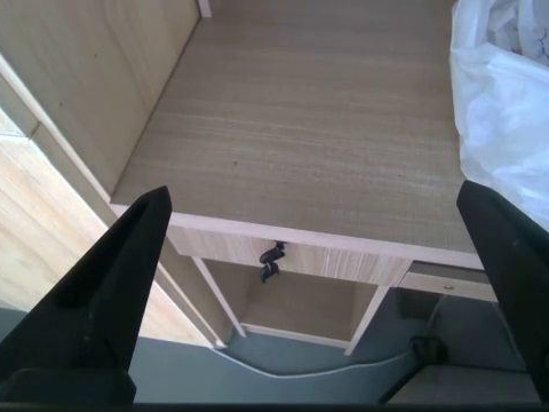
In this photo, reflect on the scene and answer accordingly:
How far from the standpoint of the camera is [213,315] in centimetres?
80.5

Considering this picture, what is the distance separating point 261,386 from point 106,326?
94.5 cm

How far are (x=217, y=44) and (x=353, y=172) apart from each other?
0.899 feet

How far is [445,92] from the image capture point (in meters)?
0.45

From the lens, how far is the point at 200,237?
0.44m

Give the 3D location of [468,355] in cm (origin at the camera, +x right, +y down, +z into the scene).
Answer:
(50.0, 38.5, 94.0)

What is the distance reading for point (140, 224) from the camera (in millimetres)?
104

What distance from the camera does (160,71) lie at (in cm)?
45.6

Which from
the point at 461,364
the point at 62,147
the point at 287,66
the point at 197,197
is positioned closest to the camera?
the point at 62,147

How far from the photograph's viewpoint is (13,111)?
270 millimetres

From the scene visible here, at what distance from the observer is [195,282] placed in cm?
65.8

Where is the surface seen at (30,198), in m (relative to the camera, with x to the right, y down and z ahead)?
(-0.243, -0.007, 0.369)

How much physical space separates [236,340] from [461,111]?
830 millimetres

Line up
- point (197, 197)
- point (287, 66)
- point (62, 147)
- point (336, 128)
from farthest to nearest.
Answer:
point (287, 66)
point (336, 128)
point (197, 197)
point (62, 147)

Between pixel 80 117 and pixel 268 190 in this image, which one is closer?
pixel 80 117

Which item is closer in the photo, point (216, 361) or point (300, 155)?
point (300, 155)

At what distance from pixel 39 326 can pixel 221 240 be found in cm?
36.7

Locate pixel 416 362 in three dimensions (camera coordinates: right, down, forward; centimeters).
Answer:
(36.6, 40.1, 93.8)

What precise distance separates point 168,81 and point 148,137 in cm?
9.4

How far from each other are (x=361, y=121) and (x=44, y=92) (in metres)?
0.31

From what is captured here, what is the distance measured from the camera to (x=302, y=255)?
0.44 metres

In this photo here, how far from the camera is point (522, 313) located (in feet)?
0.30

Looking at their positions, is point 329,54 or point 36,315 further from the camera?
point 329,54
